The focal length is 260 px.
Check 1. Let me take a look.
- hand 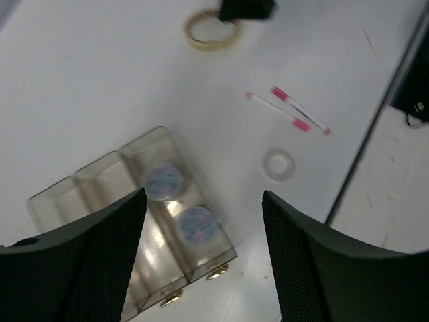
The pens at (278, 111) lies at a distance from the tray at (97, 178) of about 32.9 cm.
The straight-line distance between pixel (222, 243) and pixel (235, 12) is 32.7 cm.
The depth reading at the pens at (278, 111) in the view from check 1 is 45.2 cm.
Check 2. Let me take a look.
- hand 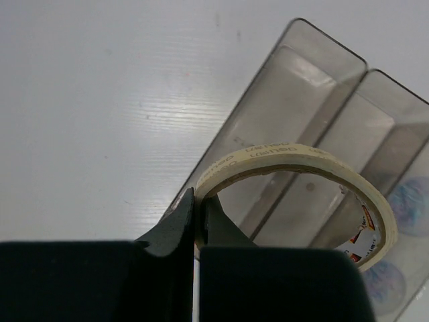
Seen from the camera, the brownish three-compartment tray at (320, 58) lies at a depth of 27.5 cm.
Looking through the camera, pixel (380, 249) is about 13.1 cm away.
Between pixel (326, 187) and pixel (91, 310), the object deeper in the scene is pixel (326, 187).
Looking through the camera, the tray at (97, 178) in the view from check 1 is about 44.3 cm away.
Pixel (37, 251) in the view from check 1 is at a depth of 6.2 cm.
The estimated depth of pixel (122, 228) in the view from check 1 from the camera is 11.3 cm.
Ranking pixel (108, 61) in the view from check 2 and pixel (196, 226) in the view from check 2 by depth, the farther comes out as pixel (108, 61) in the view from check 2.
